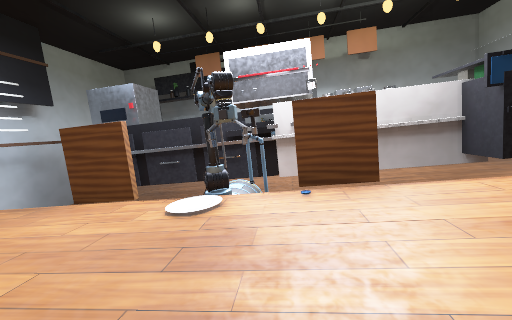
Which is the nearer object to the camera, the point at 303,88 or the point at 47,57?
the point at 303,88

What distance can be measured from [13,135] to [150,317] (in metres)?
5.406

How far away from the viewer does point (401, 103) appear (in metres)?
2.726

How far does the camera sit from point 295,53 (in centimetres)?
292.8

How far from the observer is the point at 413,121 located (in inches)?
105.85

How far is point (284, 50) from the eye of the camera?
2942mm

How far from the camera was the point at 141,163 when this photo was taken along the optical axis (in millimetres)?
3489

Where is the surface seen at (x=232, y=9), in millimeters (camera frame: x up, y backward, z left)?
(2684, -4154, 419)

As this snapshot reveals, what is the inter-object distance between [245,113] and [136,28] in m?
4.038

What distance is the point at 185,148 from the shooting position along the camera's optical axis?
3.291m

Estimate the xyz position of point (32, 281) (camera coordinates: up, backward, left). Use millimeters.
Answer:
(-302, -579, 556)

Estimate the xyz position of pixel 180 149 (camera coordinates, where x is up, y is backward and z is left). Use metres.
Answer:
(0.150, -3.337, 1.082)

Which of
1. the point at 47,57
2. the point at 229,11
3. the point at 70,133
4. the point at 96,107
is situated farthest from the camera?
the point at 47,57

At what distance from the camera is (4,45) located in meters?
3.568

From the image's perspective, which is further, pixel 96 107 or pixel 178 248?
pixel 96 107

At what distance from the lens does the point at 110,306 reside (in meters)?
0.457

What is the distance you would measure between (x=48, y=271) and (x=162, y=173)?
2925 millimetres

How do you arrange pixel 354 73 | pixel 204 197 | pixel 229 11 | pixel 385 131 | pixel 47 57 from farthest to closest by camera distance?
1. pixel 354 73
2. pixel 47 57
3. pixel 229 11
4. pixel 385 131
5. pixel 204 197

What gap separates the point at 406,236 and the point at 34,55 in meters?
5.734

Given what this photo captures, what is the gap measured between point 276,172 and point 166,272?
2.711m

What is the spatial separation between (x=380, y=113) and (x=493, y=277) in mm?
2682

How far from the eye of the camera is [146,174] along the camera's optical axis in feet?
11.488

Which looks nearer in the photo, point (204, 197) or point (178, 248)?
point (178, 248)
